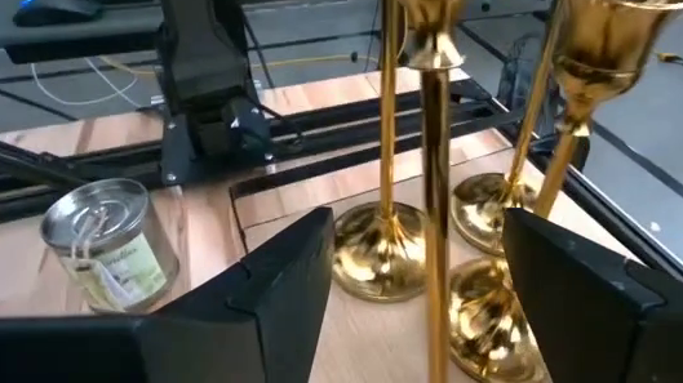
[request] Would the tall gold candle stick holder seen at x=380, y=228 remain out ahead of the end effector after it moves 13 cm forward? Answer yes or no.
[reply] No.
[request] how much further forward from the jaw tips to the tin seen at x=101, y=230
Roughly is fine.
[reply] 18 cm.
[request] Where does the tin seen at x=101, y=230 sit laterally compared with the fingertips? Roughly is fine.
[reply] Left: 23 cm.
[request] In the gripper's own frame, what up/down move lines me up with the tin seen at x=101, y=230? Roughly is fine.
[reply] Down: 11 cm.
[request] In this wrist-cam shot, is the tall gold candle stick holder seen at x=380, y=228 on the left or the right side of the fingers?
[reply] Left.
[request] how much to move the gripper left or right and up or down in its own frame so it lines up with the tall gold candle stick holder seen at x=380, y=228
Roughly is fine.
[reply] Left: 1 cm and down: 6 cm.
